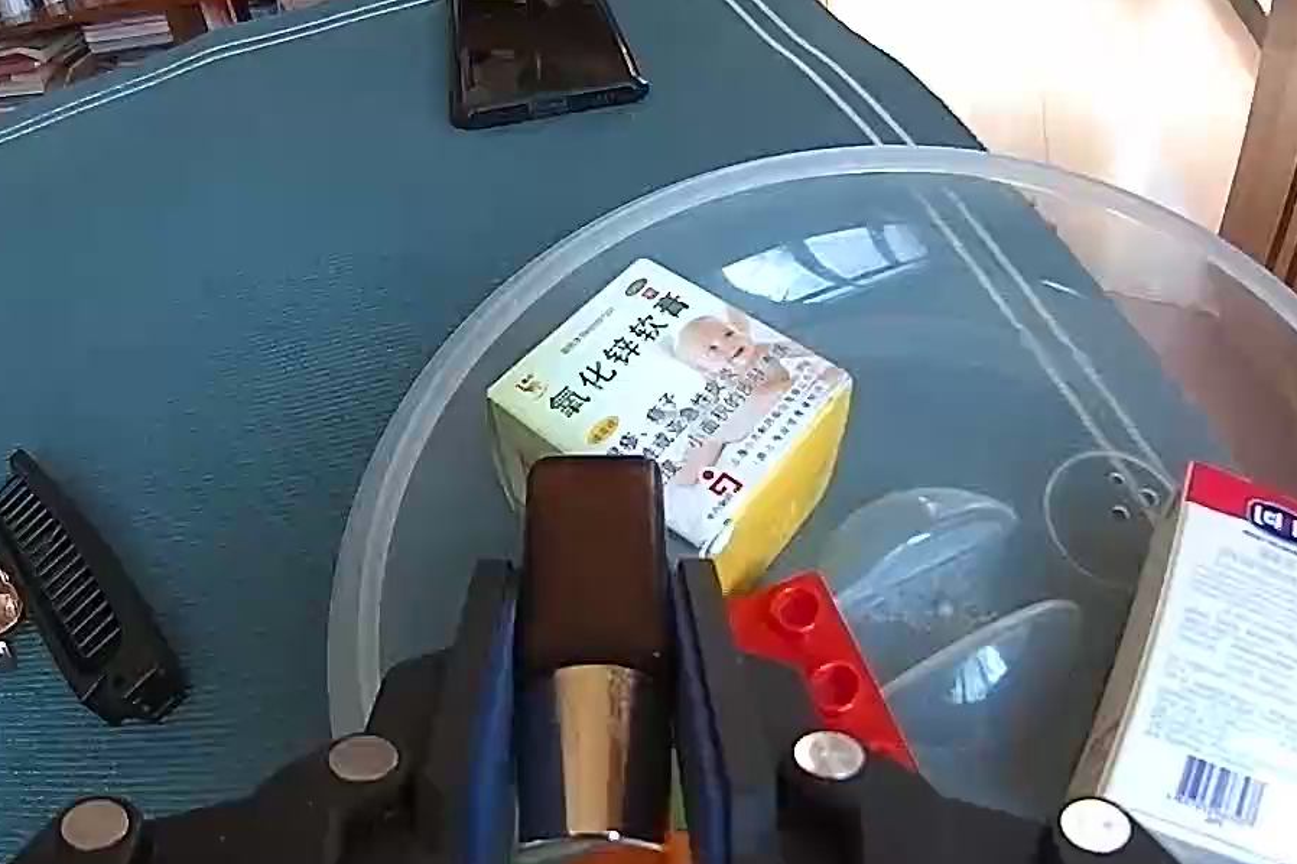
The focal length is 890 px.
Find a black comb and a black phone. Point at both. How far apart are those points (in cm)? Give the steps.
Black comb: pixel (81, 597), depth: about 18.6 cm
Black phone: pixel (538, 42), depth: about 36.7 cm
Difference across the image: about 22.0 cm
Depth difference = 36.7 - 18.6 = 18.1 cm
Straight-line distance = sqrt(difference across the image^2 + depth difference^2) = sqrt(22.0^2 + 18.1^2) = 28.5 cm
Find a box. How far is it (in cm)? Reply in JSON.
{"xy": [1228, 695], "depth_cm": 11.4}
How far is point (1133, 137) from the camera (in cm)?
168.2
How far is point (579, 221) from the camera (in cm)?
27.7
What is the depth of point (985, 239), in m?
0.205
